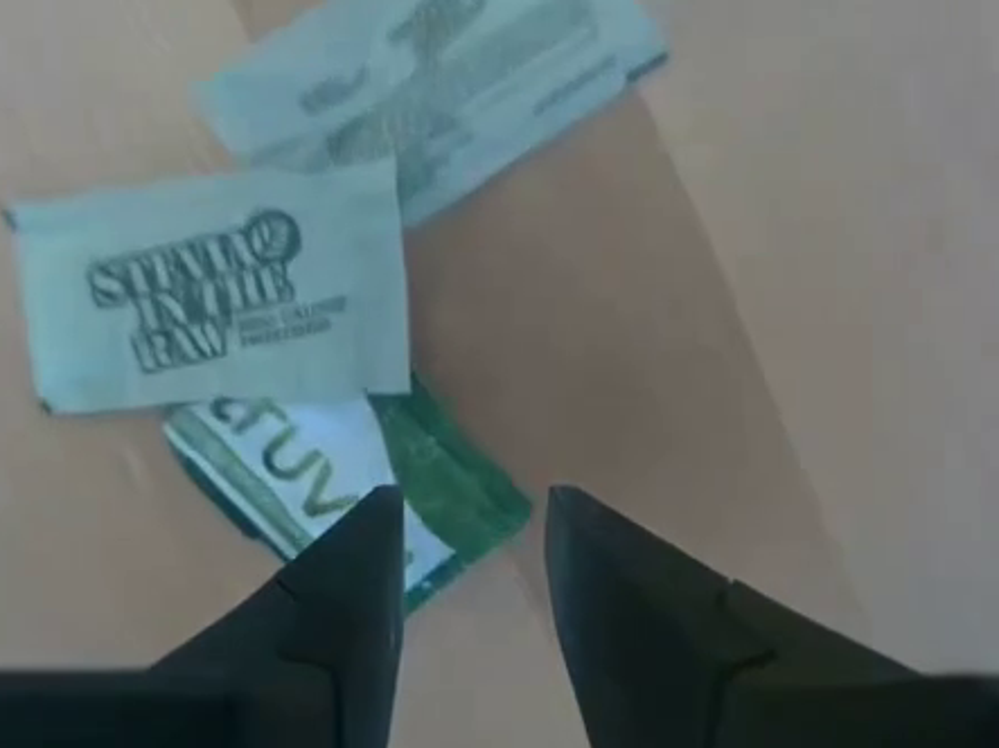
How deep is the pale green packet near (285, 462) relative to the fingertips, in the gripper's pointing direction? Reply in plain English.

Counting only the direction the gripper points, the pale green packet near (285, 462) is ahead of the jaw tips by 0.009 metres.

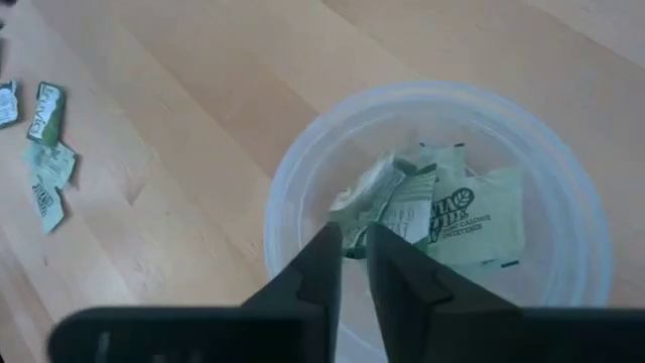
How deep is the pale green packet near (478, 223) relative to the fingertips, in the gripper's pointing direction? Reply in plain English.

Counting only the direction the gripper points, the pale green packet near (478, 223) is ahead of the jaw tips by 0.012 metres.

